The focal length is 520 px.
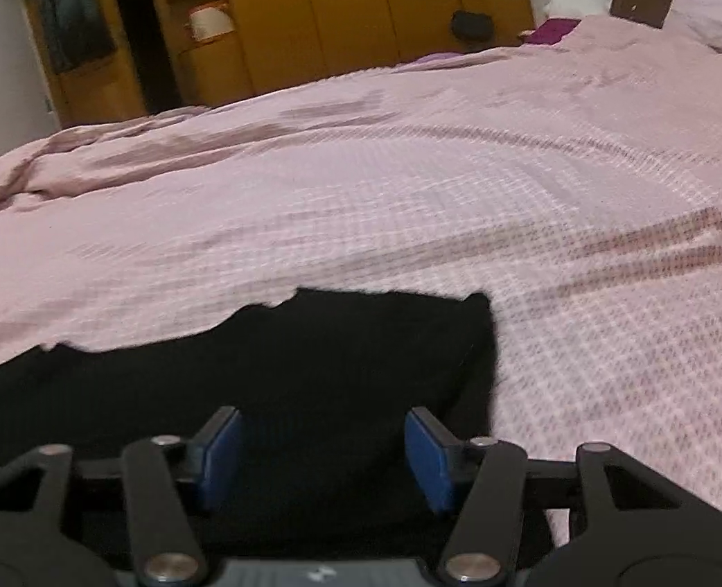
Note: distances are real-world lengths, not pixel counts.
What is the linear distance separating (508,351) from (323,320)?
13.0cm

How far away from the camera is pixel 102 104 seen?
277.9 centimetres

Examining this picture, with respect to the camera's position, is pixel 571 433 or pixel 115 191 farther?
pixel 115 191

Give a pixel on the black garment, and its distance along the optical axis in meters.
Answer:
(315, 367), 0.320 meters

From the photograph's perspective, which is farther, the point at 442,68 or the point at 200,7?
the point at 200,7

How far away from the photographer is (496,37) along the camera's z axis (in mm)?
2526

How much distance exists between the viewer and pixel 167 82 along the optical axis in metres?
2.949

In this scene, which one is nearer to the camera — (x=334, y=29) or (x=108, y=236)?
(x=108, y=236)

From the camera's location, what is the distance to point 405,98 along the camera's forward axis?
0.945 m

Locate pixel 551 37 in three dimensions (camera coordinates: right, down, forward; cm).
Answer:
(64.8, -85.1, 149.0)

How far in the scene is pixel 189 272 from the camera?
0.475m

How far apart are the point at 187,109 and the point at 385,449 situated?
1115 millimetres

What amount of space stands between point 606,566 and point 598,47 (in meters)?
1.364

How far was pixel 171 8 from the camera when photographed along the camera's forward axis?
8.925ft

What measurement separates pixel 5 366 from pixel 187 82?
9.770 ft

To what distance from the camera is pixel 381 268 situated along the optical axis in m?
0.417

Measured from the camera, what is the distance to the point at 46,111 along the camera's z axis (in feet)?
9.439

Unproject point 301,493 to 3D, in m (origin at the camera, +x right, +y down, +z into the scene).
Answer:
(-0.028, 0.096, 0.235)
